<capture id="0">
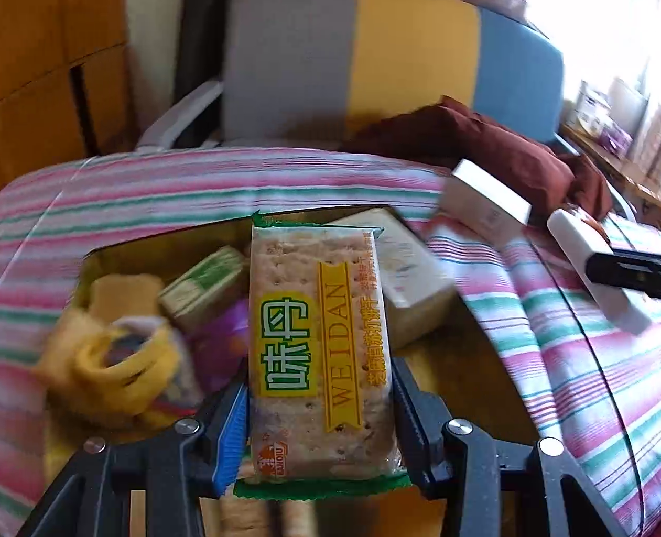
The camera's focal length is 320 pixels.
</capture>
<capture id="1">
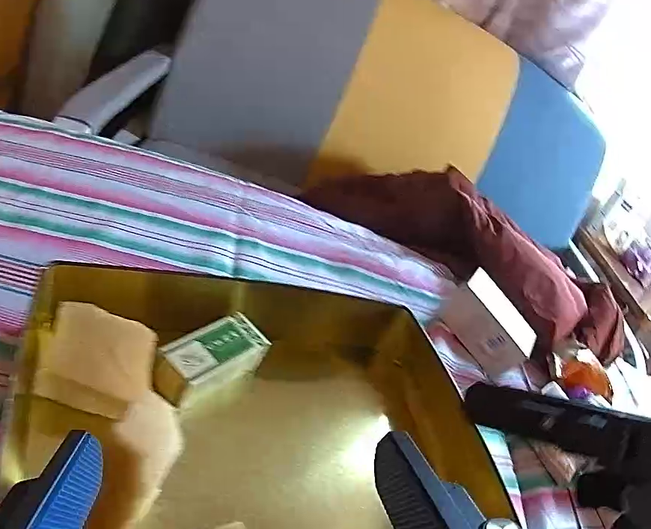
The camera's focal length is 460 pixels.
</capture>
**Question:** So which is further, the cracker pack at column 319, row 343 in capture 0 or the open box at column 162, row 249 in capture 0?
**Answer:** the open box

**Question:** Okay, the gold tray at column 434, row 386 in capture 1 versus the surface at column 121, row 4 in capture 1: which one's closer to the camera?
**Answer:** the gold tray at column 434, row 386 in capture 1

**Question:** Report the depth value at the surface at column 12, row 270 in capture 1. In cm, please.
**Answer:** approximately 27.9 centimeters

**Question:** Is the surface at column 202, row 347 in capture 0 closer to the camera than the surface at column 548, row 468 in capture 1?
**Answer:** yes

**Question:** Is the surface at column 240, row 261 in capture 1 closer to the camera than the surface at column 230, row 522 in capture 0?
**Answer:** no

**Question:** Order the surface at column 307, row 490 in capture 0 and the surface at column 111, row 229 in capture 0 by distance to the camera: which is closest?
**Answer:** the surface at column 307, row 490 in capture 0

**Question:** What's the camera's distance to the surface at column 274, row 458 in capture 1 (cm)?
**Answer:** approximately 26.2 centimeters

